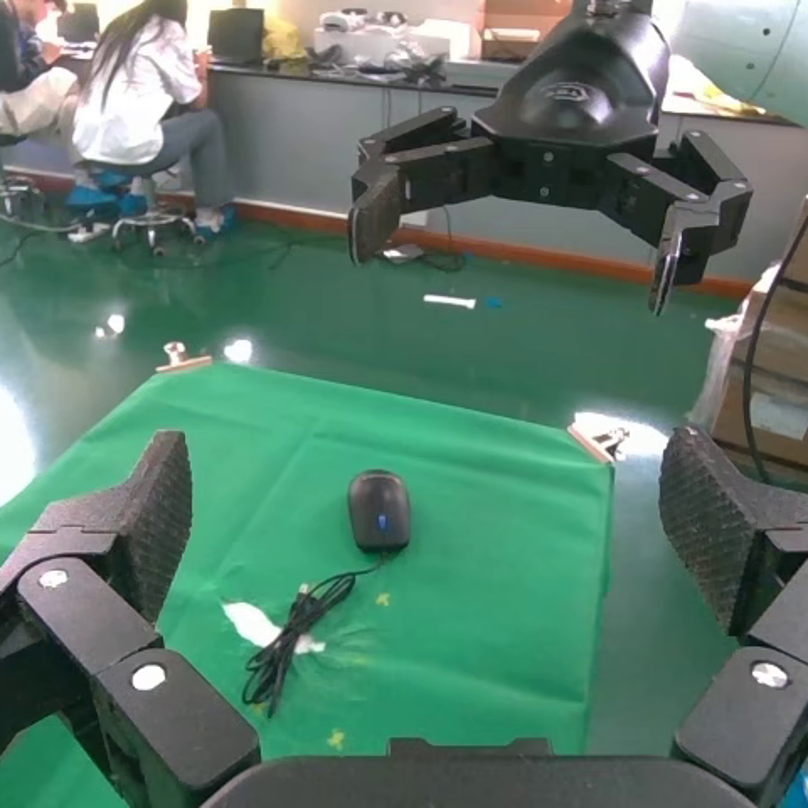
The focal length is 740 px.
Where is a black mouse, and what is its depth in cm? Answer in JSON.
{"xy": [377, 495], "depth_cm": 69.6}
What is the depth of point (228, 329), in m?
2.492
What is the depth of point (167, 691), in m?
0.083
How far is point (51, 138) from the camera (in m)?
3.236
